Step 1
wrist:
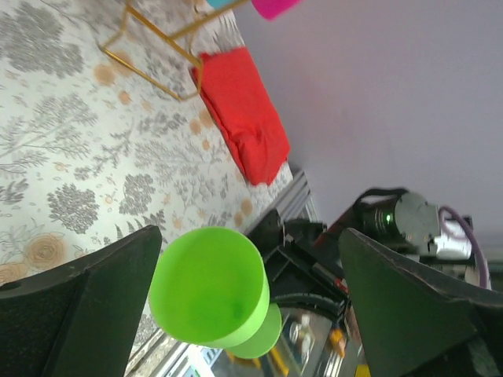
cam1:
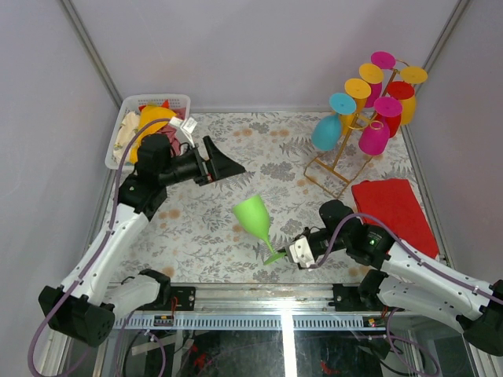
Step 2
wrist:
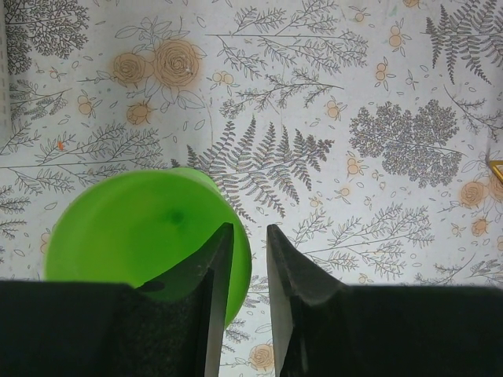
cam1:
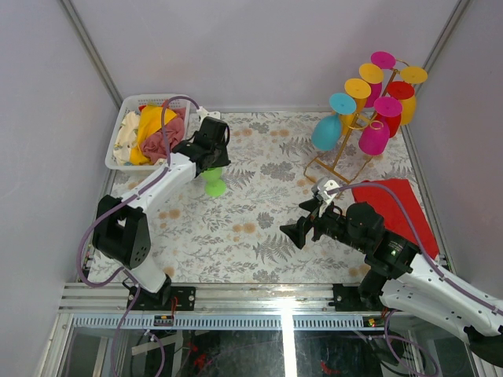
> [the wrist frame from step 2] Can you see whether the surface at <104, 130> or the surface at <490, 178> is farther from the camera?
The surface at <490, 178> is the farther one.
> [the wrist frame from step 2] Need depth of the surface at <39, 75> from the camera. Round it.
Estimated at 10 inches.
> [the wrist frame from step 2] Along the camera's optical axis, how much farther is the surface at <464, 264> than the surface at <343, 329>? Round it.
It's 12 inches farther away.
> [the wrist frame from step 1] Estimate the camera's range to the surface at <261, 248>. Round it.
The depth is 25 inches.
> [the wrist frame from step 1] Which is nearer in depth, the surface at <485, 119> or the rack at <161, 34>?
The rack at <161, 34>.
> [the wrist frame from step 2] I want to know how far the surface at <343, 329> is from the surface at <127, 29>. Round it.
Looks like 12 inches.
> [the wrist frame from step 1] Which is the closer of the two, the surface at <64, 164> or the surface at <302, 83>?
The surface at <64, 164> is the nearer one.
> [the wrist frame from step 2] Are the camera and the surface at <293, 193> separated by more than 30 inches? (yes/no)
No
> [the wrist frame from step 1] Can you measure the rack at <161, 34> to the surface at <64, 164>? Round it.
My estimate is 10 inches.
